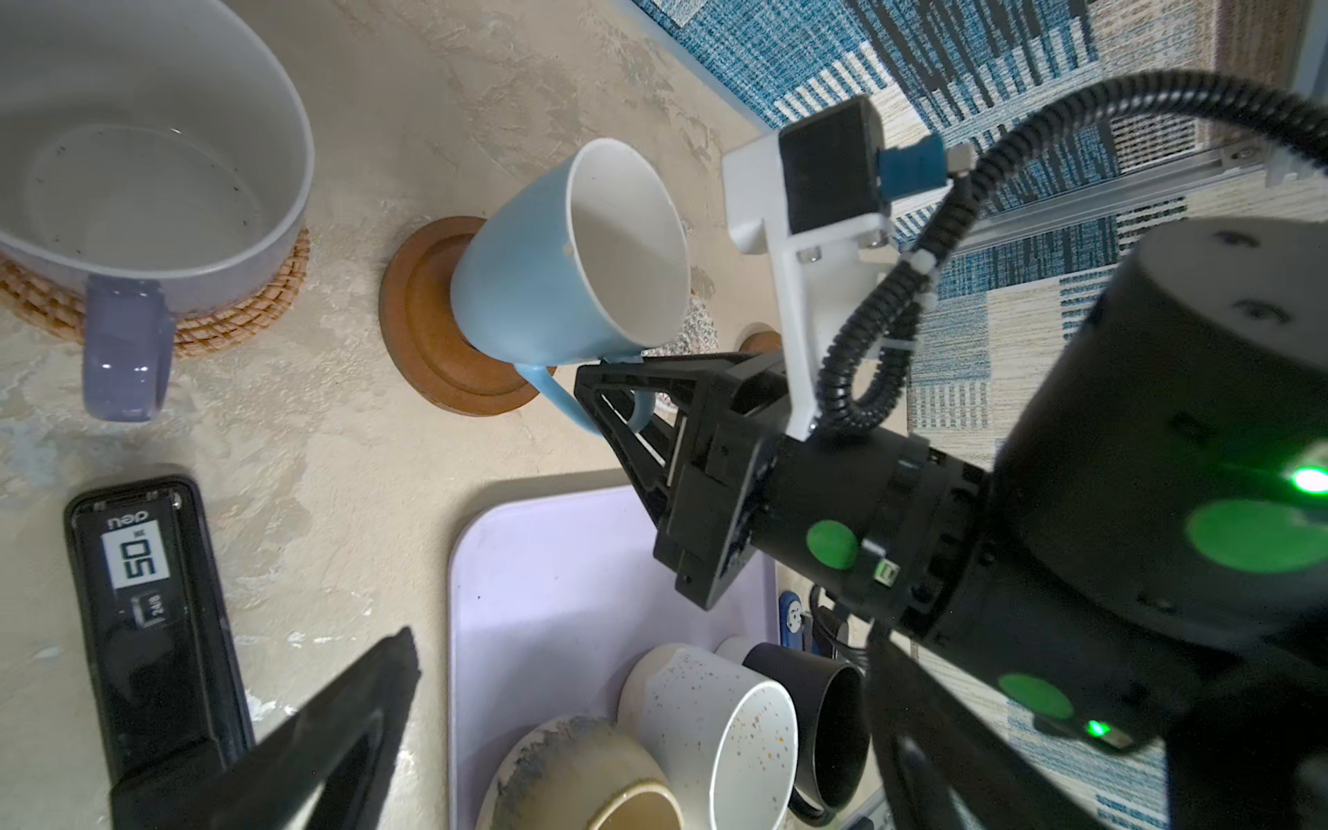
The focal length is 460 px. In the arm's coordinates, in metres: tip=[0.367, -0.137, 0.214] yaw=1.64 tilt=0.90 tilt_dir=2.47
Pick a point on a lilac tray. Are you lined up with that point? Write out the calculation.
Lilac tray: at (564, 603)
Going straight down, the gripper lands at: (384, 553)
Error right in the picture ~ 0.109 m
Error up in the picture ~ -0.041 m
Picture right, in the arm's axes = (cos(yaw), sin(yaw)) = (cos(1.64), sin(1.64)) = (-0.069, 0.998)
Picture up, in the arm's axes = (-sin(yaw), cos(yaw)) = (-0.998, -0.069)
Move = error right * picture right + error up * picture up = 0.109 * (-0.069, 0.998) + (-0.041) * (-0.998, -0.069) = (0.033, 0.112) m
Goal = tip + move = (0.367, -0.137) + (0.033, 0.112) = (0.400, -0.025) m
Length of the move = sqrt(0.033**2 + 0.112**2) = 0.117 m
Lined up (within 0.02 m)? 0.117 >= 0.02, so no
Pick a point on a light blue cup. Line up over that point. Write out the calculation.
Light blue cup: at (574, 278)
Going straight down, the gripper lands at: (384, 553)
Error right in the picture ~ 0.024 m
Error up in the picture ~ 0.104 m
Picture right, in the arm's axes = (cos(yaw), sin(yaw)) = (cos(1.64), sin(1.64)) = (-0.069, 0.998)
Picture up, in the arm's axes = (-sin(yaw), cos(yaw)) = (-0.998, -0.069)
Move = error right * picture right + error up * picture up = 0.024 * (-0.069, 0.998) + 0.104 * (-0.998, -0.069) = (-0.105, 0.017) m
Goal = tip + move = (0.367, -0.137) + (-0.105, 0.017) = (0.262, -0.120) m
Length of the move = sqrt((-0.105)**2 + 0.017**2) = 0.106 m
Already lined up (within 0.02 m)? 0.106 >= 0.02, so no
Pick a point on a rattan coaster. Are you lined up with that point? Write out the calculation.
Rattan coaster: at (265, 303)
Going straight down, the gripper lands at: (384, 553)
Error right in the picture ~ -0.060 m
Error up in the picture ~ 0.110 m
Picture right, in the arm's axes = (cos(yaw), sin(yaw)) = (cos(1.64), sin(1.64)) = (-0.069, 0.998)
Picture up, in the arm's axes = (-sin(yaw), cos(yaw)) = (-0.998, -0.069)
Move = error right * picture right + error up * picture up = -0.060 * (-0.069, 0.998) + 0.110 * (-0.998, -0.069) = (-0.106, -0.067) m
Goal = tip + move = (0.367, -0.137) + (-0.106, -0.067) = (0.261, -0.204) m
Length of the move = sqrt((-0.106)**2 + (-0.067)**2) = 0.125 m
Lined up (within 0.02 m)? 0.125 >= 0.02, so no
